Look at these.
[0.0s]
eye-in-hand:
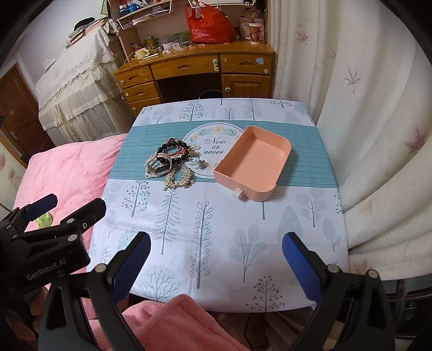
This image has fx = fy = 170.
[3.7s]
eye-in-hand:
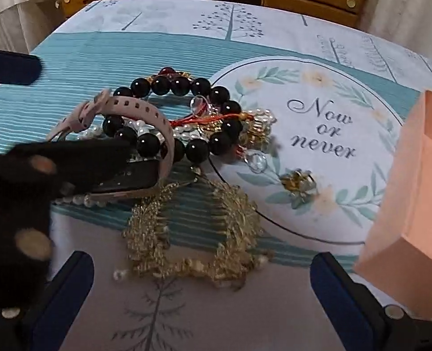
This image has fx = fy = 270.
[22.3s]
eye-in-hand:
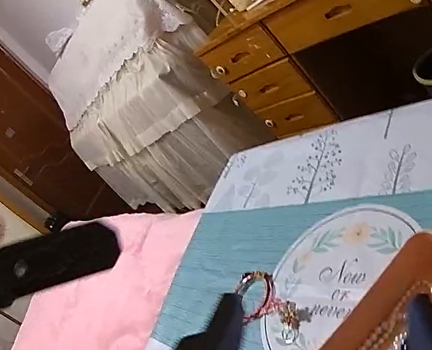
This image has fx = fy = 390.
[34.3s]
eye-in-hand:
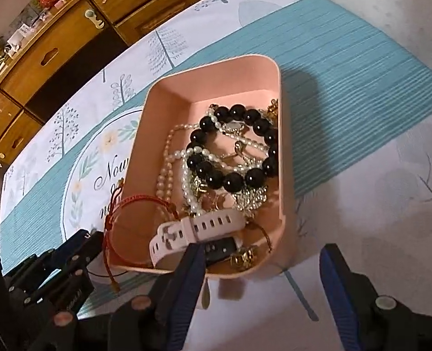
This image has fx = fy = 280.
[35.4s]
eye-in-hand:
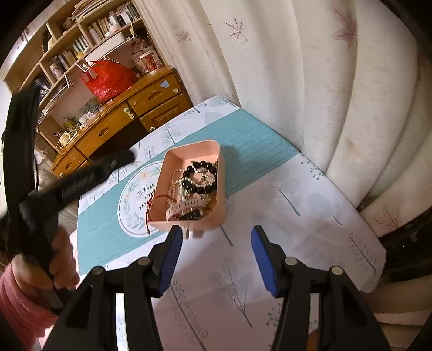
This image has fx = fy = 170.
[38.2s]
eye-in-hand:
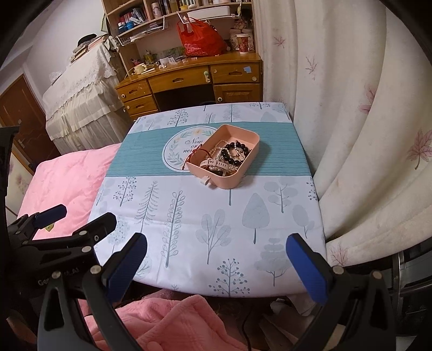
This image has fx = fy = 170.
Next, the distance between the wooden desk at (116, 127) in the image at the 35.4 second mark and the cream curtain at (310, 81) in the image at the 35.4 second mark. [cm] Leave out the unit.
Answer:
108.8
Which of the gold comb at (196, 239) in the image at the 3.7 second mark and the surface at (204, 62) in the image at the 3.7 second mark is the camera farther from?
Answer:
surface at (204, 62) in the image at the 3.7 second mark
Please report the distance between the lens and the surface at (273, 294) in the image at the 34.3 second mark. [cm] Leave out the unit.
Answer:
17.7
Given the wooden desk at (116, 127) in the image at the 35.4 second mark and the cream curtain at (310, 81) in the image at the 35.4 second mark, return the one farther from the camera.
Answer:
wooden desk
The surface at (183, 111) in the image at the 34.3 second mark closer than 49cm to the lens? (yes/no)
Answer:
yes
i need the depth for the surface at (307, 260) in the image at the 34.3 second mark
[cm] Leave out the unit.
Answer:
17.6
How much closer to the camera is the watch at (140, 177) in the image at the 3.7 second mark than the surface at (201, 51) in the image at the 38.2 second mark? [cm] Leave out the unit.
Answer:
77.2
